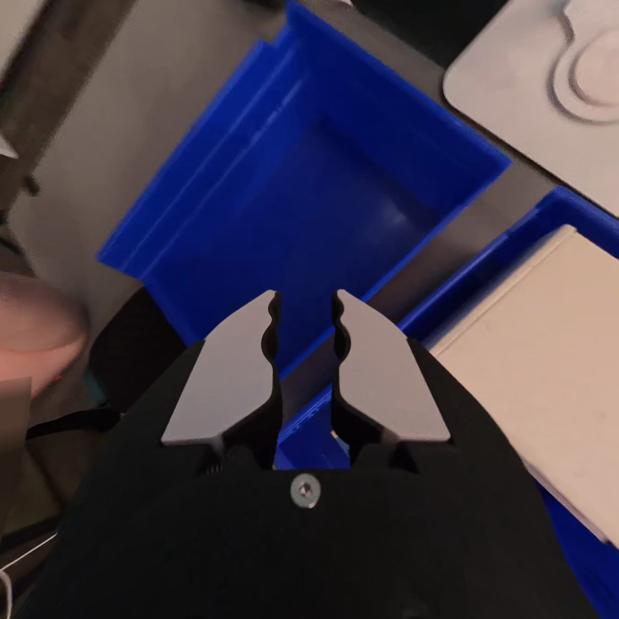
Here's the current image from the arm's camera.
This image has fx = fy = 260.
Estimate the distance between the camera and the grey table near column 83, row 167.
41.6 cm.
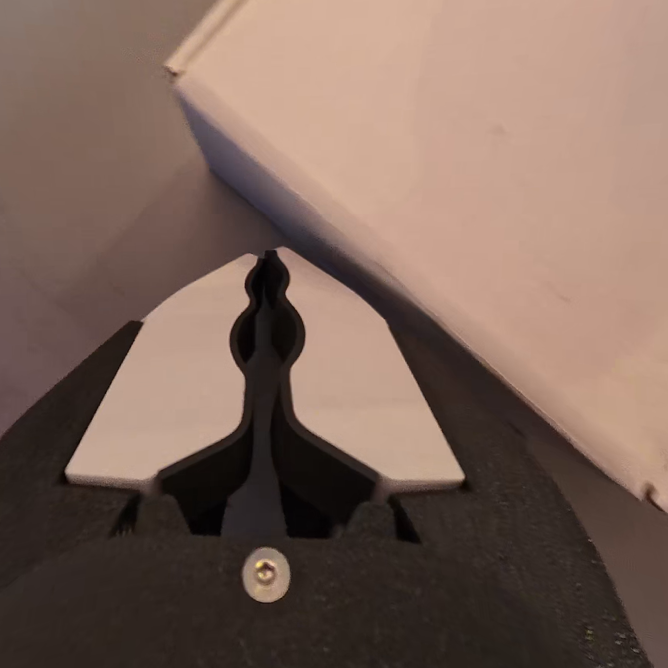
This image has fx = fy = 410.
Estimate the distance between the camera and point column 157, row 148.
15.1 cm.
